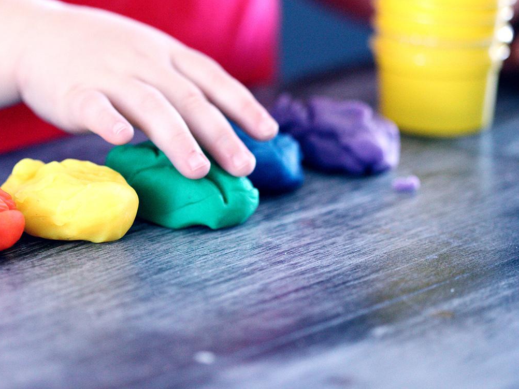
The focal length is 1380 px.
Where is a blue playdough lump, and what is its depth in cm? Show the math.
Pixel: (275, 163)
Endpoints: (232, 124), (296, 188)
Size in pixels = √((296 − 232)² + (188 − 124)²) = 91 px
True size ≈ 3.8 cm
Depth = focal length × true size ÷ size in pixels = 1380 × 3.8 ÷ 91 = 57.6 cm
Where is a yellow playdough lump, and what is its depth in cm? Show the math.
Pixel: (72, 200)
Endpoints: (1, 186), (135, 213)
Size in pixels = √((135 − 1)² + (213 − 186)²) = 137 px
True size ≈ 5.2 cm
Depth = focal length × true size ÷ size in pixels = 1380 × 5.2 ÷ 137 = 52.4 cm
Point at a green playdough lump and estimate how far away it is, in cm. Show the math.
Pixel: (182, 190)
Endpoints: (106, 164), (251, 213)
Size in pixels = √((251 − 106)² + (213 − 164)²) = 153 px
True size ≈ 6.1 cm
Depth = focal length × true size ÷ size in pixels = 1380 × 6.1 ÷ 153 = 55.0 cm
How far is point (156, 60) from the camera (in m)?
0.584
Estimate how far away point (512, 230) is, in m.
0.552
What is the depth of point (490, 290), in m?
0.498
